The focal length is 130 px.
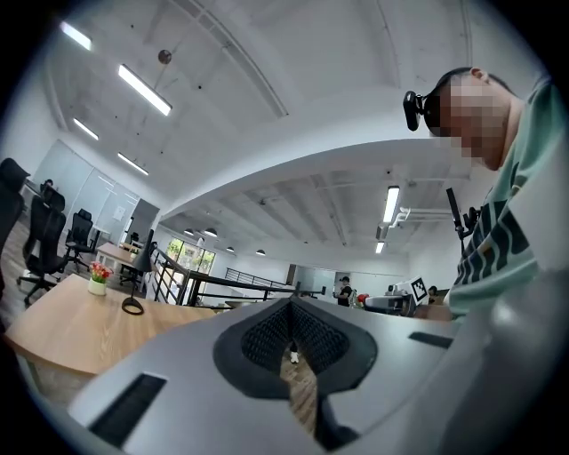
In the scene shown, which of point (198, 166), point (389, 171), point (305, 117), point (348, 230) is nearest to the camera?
point (305, 117)

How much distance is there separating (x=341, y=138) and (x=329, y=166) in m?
0.25

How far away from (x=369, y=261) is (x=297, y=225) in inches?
144.56

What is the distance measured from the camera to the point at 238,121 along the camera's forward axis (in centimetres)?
205.1

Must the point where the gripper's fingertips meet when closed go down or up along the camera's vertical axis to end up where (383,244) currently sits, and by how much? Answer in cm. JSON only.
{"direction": "down", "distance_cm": 42.2}

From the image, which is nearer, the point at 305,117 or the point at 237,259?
the point at 305,117

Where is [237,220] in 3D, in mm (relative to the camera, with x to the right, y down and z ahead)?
(-2405, -472, 6567)

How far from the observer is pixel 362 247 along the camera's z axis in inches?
226.84

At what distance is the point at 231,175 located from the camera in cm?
165.5

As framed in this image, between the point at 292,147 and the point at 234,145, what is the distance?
2.17m

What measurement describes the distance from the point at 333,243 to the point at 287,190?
4.06 meters

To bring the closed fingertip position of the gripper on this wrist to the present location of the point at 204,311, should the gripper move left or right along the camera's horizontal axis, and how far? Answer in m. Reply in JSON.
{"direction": "left", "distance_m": 0.735}

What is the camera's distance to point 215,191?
70.63 inches

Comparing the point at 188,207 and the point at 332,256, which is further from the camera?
the point at 332,256

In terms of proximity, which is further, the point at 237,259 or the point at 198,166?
the point at 237,259

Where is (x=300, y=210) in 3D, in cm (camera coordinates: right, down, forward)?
(50.2, -68.3, 452.8)

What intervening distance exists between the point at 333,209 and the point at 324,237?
299.2 cm

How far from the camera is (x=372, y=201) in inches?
118.24

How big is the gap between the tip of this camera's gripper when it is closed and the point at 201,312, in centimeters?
130.3

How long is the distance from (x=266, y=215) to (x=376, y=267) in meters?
5.35

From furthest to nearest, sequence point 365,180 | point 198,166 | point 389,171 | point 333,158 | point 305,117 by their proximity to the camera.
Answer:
1. point 198,166
2. point 365,180
3. point 389,171
4. point 305,117
5. point 333,158

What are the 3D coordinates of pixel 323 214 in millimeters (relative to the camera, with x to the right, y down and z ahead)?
(1315, -541, 4555)

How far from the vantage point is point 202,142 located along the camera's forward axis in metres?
2.62

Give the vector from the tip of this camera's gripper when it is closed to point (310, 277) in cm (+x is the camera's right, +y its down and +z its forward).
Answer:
(131.4, 243.6, 661.1)

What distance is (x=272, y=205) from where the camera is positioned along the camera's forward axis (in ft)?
16.07

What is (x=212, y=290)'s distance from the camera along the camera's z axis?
806.8 cm

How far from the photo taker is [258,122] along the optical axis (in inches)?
79.53
